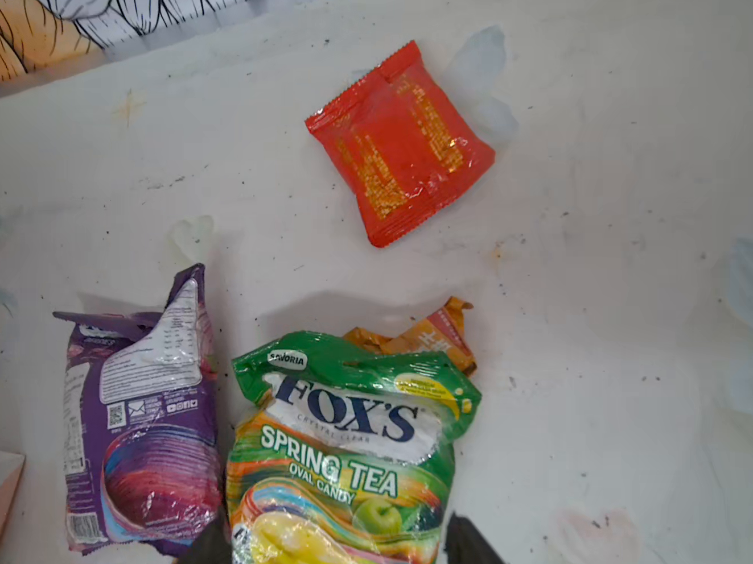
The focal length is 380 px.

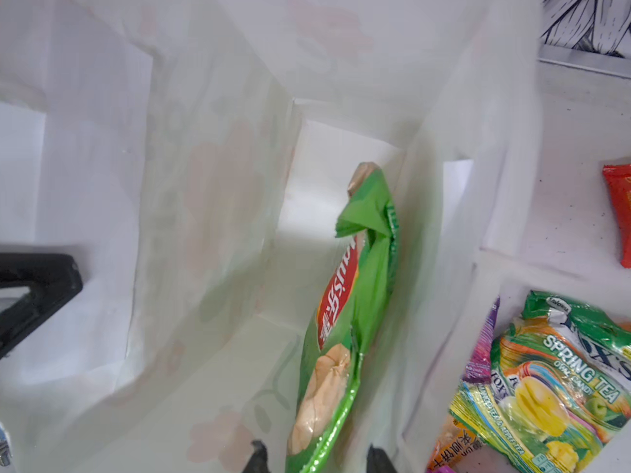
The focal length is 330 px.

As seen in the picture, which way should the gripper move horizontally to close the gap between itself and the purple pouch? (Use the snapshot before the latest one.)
left
